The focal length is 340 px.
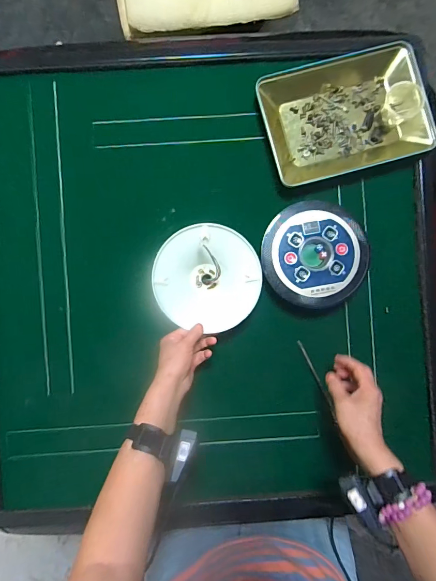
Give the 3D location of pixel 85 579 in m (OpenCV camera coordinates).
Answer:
(-0.142, 0.308, 0.348)

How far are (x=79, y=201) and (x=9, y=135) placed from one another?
17.4 centimetres

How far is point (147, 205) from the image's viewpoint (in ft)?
2.23

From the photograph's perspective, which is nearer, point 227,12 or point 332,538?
point 332,538

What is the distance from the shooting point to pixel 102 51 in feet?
2.92

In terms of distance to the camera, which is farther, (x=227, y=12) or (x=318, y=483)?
(x=227, y=12)

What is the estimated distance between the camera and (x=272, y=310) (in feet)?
2.20

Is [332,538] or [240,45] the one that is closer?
[332,538]

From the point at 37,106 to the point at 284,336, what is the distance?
2.131 feet

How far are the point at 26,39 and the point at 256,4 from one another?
910 millimetres

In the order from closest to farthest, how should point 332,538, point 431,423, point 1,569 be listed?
point 332,538, point 431,423, point 1,569

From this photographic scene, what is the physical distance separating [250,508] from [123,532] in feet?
1.30

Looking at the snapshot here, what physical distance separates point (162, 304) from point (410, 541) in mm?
480

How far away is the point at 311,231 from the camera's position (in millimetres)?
622

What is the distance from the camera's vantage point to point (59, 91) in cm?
64.0

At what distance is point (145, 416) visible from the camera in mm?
484

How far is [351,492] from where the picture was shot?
471 millimetres

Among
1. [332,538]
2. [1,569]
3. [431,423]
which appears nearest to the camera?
[332,538]

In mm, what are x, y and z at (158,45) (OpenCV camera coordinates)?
(-159, -645, 896)

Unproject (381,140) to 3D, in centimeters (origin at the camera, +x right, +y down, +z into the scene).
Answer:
(31.4, -28.8, 66.9)

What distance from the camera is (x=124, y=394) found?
672 millimetres

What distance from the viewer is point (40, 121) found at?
63.8 centimetres

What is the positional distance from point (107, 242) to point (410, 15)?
5.045 feet
